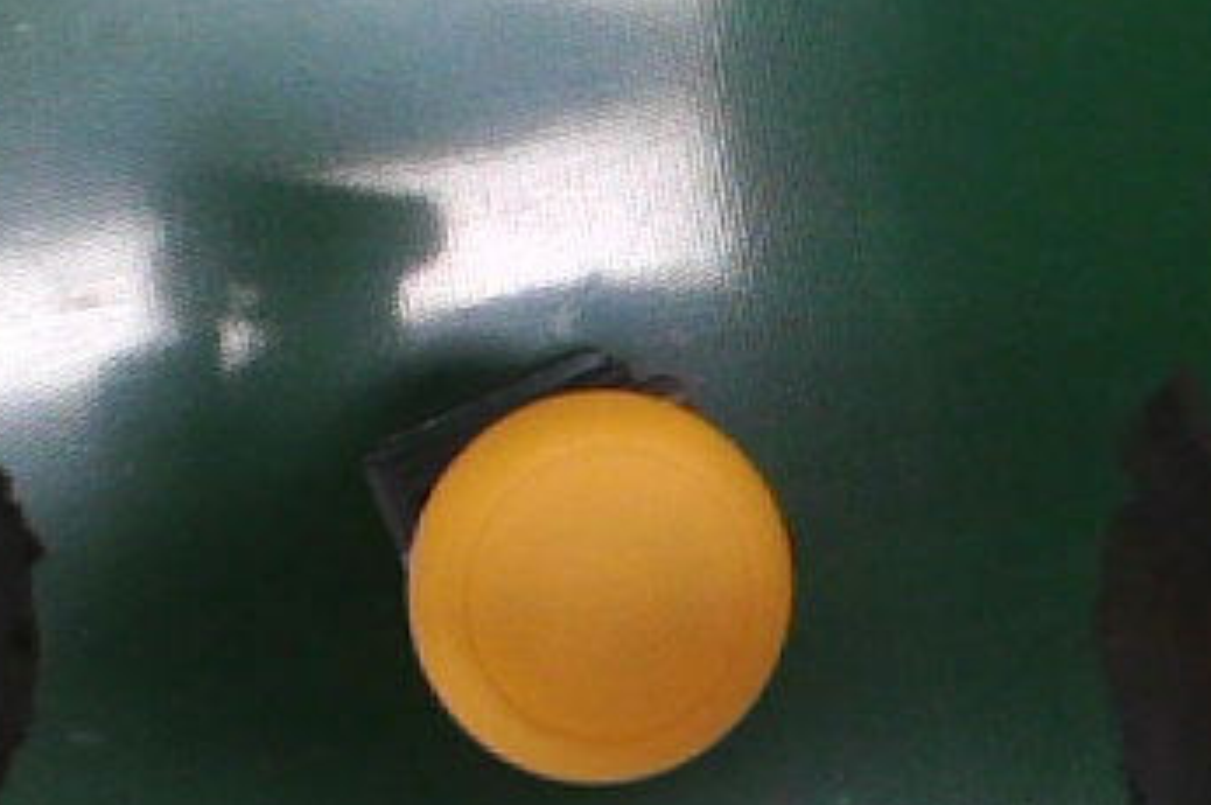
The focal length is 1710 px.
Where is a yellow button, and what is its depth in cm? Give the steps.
Location: (600, 565)
Opposite edges: (600, 390), (600, 782)
Apparent size = 782 - 390 = 392 px
Real size ≈ 3.6 cm
Distance from the camera = focal length * real size / apparent size = 1710 * 3.6 / 392 = 15.7 cm
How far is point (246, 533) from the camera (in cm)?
23.5
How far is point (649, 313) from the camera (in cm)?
24.3
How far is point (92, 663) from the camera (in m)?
0.232
